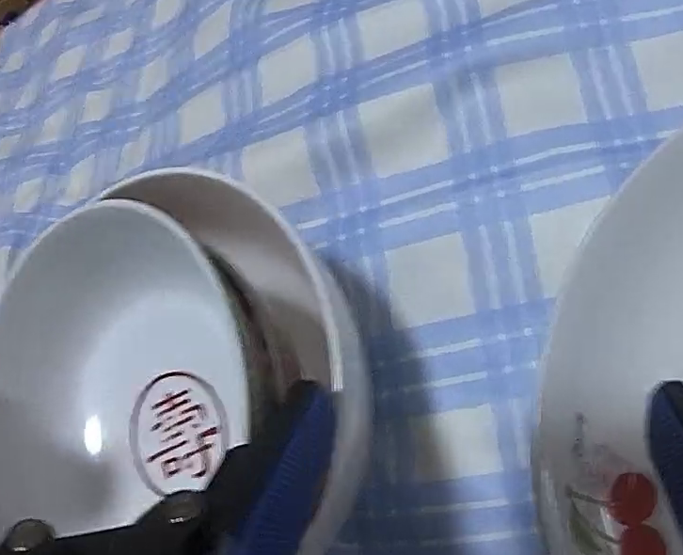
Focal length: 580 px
distance from camera to the surface at (633, 420)? I need it in millimetres. Format: JSON -> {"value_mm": 128}
Is it the surface at (205, 342) or the surface at (591, 429) that's closer to the camera? Format: JSON -> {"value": "surface at (591, 429)"}
Order the surface at (566, 477) and the surface at (484, 293) by distance to the camera: which is closest? Format: JSON -> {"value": "surface at (566, 477)"}
